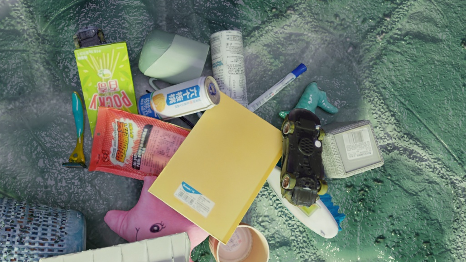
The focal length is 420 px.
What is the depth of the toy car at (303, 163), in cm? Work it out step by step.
Opposite edges: (304, 108), (303, 206)
Actual size: about 15.4 cm
Apparent size = sqrt((304 - 303)^2 + (206 - 108)^2) = 98 px
Distance from the camera = focal length * actual size / apparent size = 420 * 15.4 / 98 = 66.0 cm
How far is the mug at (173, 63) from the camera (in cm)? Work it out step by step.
Opposite edges: (139, 54), (201, 73)
Actual size: about 11.3 cm
Apparent size = sqrt((201 - 139)^2 + (73 - 54)^2) = 65 px
Distance from the camera = focal length * actual size / apparent size = 420 * 11.3 / 65 = 73.0 cm
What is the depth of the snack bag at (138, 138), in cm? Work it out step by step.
Opposite edges: (97, 117), (188, 133)
Actual size: about 15.7 cm
Apparent size = sqrt((188 - 97)^2 + (133 - 117)^2) = 92 px
Distance from the camera = focal length * actual size / apparent size = 420 * 15.7 / 92 = 71.7 cm
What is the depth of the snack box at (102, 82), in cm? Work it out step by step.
Opposite edges: (75, 49), (92, 135)
Actual size: about 14.9 cm
Apparent size = sqrt((92 - 75)^2 + (135 - 49)^2) = 88 px
Distance from the camera = focal length * actual size / apparent size = 420 * 14.9 / 88 = 71.1 cm
